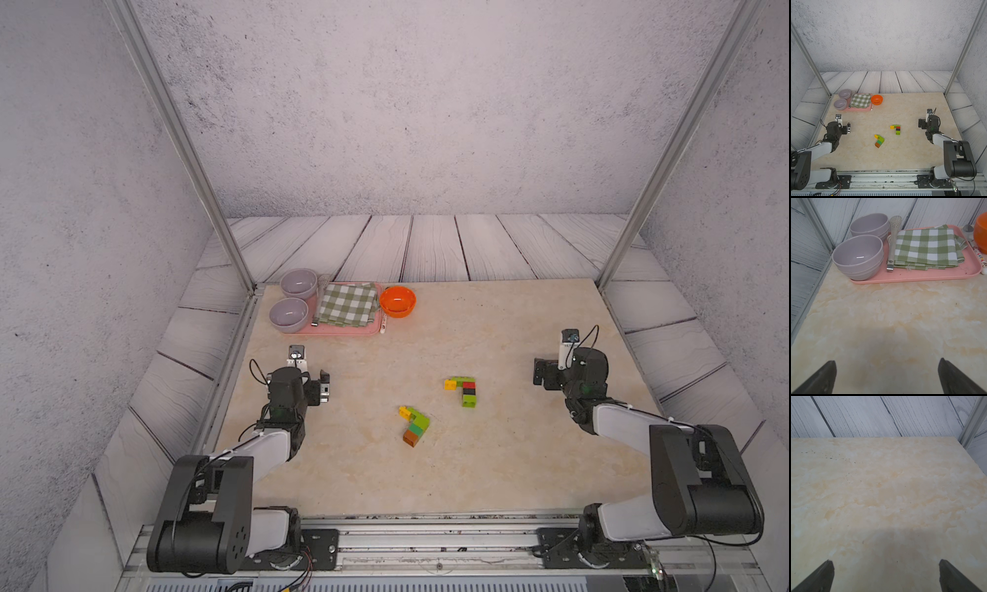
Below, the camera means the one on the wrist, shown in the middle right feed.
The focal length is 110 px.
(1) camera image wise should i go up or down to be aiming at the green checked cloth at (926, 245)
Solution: up
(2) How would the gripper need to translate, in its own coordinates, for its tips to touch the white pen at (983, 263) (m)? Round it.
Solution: right by 0.21 m, up by 0.05 m, forward by 0.18 m
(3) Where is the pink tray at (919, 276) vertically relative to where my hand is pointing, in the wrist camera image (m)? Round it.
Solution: up by 0.02 m
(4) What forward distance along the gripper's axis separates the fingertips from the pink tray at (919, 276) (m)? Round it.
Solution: 0.18 m
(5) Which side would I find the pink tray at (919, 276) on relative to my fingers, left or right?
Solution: right
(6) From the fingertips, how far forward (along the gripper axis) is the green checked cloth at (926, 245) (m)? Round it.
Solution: 0.25 m
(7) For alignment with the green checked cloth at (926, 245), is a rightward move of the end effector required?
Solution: yep
